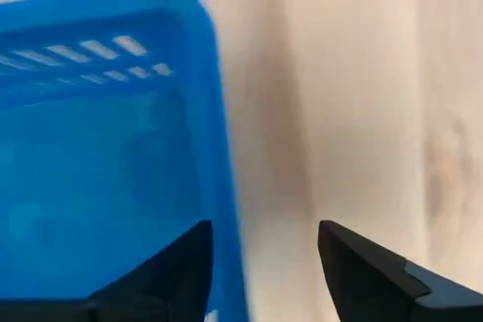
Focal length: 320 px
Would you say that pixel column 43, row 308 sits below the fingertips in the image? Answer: yes
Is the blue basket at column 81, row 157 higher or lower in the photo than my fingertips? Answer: higher
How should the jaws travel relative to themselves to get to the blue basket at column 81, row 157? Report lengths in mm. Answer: left: 71 millimeters, up: 21 millimeters, forward: 19 millimeters
